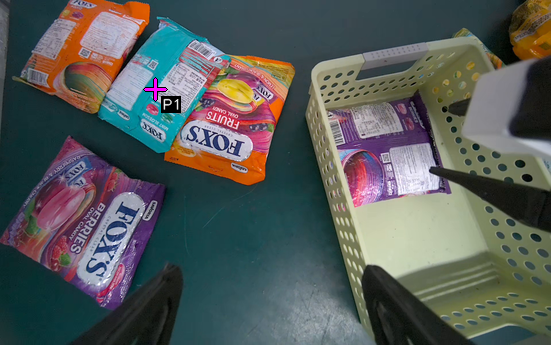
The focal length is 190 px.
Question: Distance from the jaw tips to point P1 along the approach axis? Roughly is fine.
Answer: 21 centimetres forward.

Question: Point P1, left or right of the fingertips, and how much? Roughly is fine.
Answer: 15 centimetres to the left, more or less.

